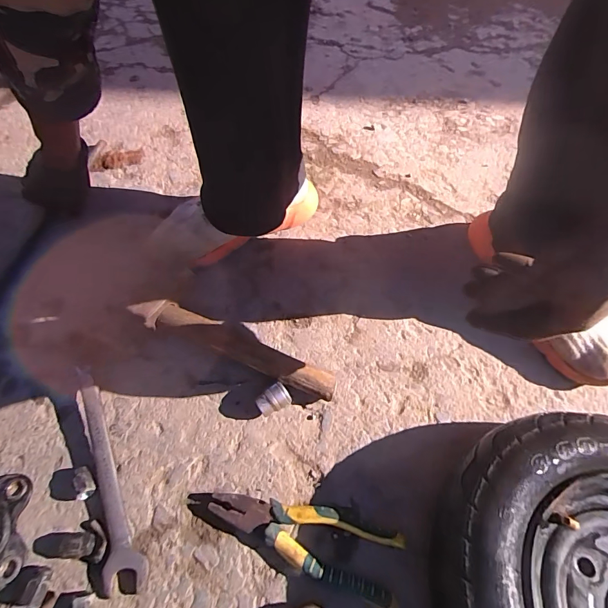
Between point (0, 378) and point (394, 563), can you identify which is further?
point (0, 378)

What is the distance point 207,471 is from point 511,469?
0.304 meters

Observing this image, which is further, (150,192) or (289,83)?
(150,192)

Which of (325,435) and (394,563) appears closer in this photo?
(394,563)

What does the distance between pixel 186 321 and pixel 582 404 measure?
498mm

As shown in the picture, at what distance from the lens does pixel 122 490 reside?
16.29 inches

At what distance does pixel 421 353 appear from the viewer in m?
0.529

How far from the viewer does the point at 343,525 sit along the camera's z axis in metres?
0.407

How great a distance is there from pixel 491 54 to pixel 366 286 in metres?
0.852

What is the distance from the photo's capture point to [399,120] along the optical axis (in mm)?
795

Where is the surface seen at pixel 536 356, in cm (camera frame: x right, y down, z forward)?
(29.8, 6.4, 53.2)

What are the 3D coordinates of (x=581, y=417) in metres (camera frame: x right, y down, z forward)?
(0.276, 0.110, 0.421)

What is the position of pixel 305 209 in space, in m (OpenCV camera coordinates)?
(0.001, -0.155, 0.611)

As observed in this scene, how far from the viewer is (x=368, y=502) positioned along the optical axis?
427 millimetres

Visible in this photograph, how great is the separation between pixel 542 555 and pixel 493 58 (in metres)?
1.087

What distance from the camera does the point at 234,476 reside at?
1.428 feet

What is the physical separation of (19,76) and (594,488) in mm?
678

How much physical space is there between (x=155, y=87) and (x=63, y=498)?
79.3cm

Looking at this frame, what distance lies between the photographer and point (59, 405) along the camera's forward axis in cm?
45.5

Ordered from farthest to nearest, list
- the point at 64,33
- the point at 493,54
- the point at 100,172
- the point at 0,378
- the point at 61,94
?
1. the point at 493,54
2. the point at 100,172
3. the point at 0,378
4. the point at 61,94
5. the point at 64,33

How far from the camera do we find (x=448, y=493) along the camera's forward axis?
406mm

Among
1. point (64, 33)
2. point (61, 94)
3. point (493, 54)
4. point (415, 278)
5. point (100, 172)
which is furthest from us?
point (493, 54)

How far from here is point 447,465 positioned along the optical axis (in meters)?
0.455
